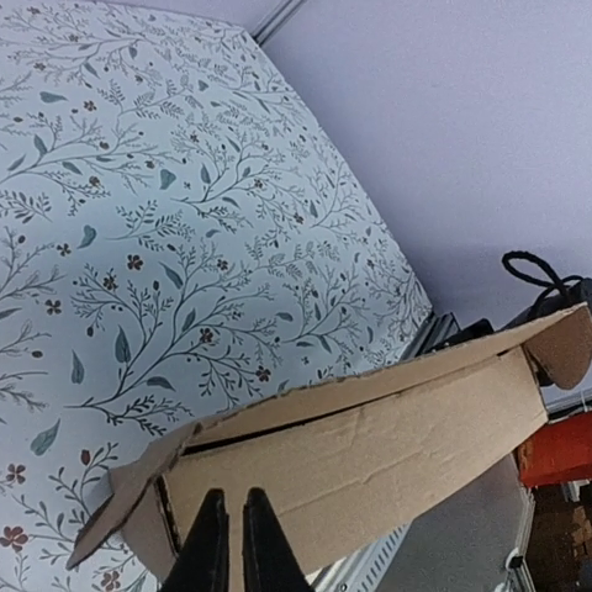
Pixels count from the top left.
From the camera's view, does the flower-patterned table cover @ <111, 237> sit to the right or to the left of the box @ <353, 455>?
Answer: left
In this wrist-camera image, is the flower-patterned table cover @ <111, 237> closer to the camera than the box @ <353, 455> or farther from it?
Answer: farther
